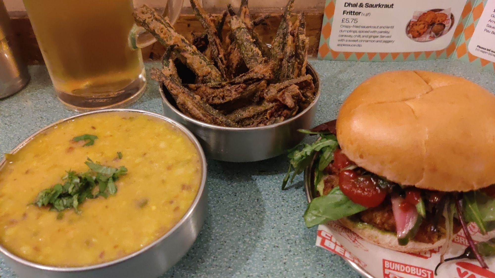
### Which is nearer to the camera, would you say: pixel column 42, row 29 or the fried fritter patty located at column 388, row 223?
The fried fritter patty located at column 388, row 223 is nearer.

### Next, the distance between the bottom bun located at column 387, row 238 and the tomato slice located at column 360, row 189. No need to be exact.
38 millimeters or so.

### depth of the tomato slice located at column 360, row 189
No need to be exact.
259 millimeters from the camera.

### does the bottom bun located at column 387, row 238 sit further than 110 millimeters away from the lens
yes

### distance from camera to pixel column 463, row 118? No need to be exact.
Looks like 252 millimeters.

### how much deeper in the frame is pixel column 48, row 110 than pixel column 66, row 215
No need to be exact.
Pixel column 48, row 110 sits 143 millimeters further back.

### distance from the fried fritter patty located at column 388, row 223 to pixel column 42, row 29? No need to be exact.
It comes to 298 millimeters.

